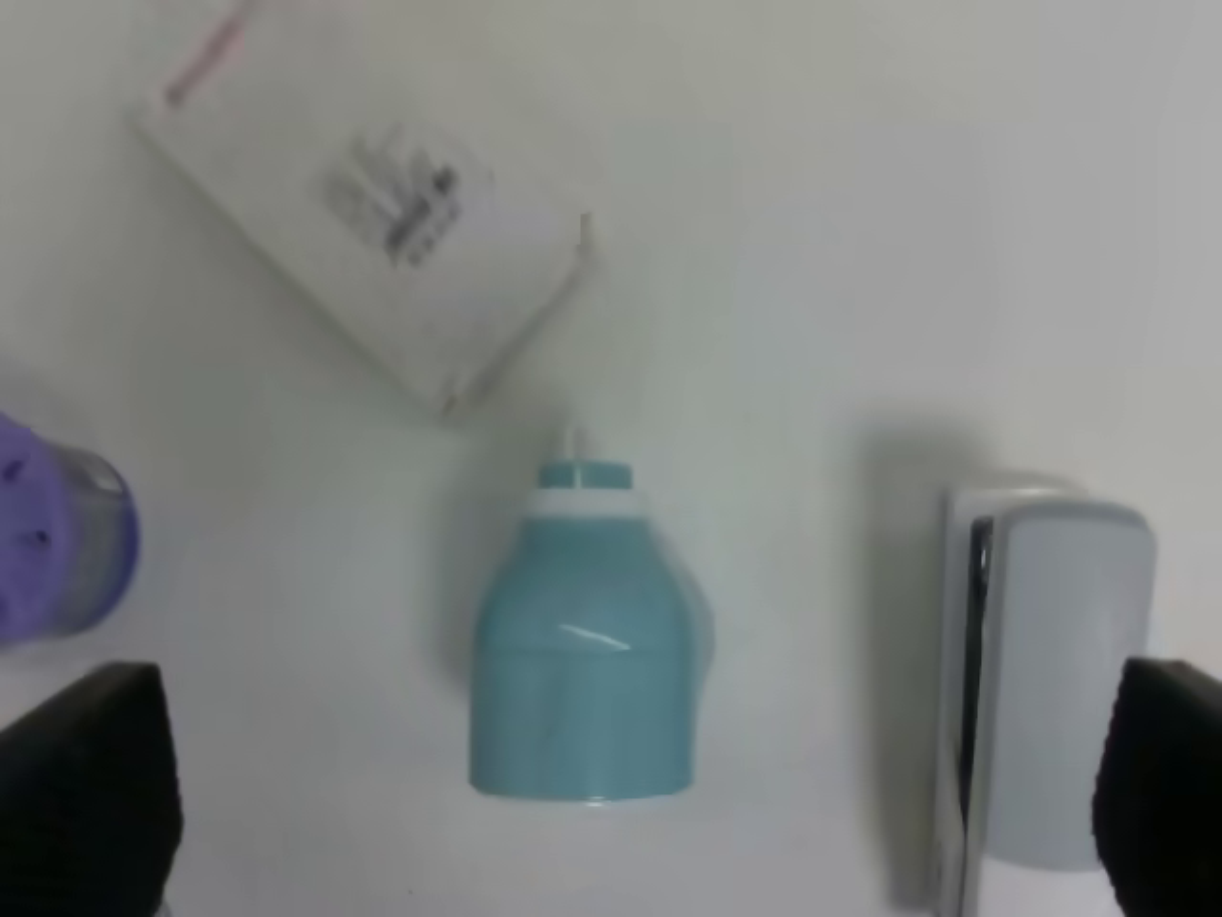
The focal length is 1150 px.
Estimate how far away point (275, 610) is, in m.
0.376
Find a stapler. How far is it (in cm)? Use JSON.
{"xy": [1051, 564], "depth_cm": 26.6}
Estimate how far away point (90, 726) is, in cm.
10.2
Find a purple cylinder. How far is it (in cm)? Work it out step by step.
Pixel: (69, 526)
Endpoints: (69, 447), (69, 633)
Span in the image = 633 − 447 = 186 px
Real span ≈ 5.7 cm
Distance = focal length × real span ÷ span in the image = 1150 × 5.7 ÷ 186 = 35.2 cm
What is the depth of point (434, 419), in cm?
37.2
